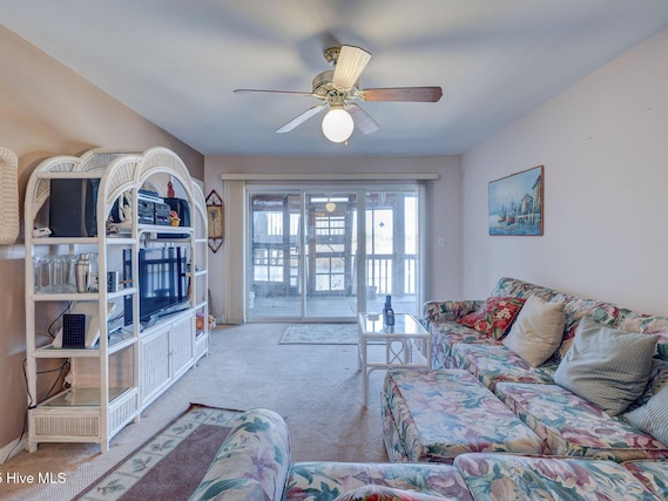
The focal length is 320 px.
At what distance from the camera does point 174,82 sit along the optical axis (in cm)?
233

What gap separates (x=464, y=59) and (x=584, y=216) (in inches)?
56.7

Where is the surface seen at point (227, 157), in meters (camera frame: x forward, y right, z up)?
(4.48, -1.50, 1.30)

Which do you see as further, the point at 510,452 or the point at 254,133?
the point at 254,133

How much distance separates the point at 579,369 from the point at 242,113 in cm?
307

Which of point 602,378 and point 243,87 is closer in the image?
point 602,378

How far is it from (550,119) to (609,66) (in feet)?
1.99

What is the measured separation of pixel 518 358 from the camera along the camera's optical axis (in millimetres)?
2150

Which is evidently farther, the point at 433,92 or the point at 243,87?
the point at 243,87

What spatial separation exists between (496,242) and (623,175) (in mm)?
1640

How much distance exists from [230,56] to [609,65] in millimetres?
2458

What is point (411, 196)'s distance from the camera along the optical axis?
466 cm

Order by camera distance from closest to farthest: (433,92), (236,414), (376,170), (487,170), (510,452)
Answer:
(510,452), (433,92), (236,414), (487,170), (376,170)

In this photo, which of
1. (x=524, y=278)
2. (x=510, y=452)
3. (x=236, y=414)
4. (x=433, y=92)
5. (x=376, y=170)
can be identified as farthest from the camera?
(x=376, y=170)

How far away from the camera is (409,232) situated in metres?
4.69

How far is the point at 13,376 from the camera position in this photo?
1811 mm

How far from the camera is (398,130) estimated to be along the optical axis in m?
3.40

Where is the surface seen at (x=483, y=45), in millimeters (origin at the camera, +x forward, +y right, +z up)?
(1890, 886, 1221)

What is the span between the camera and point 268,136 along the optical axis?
3579 mm

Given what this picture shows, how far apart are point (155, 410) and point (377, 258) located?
3247 mm

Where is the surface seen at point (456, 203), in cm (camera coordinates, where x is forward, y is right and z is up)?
(452, 173, 67)

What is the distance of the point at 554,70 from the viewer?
7.18 ft

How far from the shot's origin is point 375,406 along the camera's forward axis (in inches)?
93.4
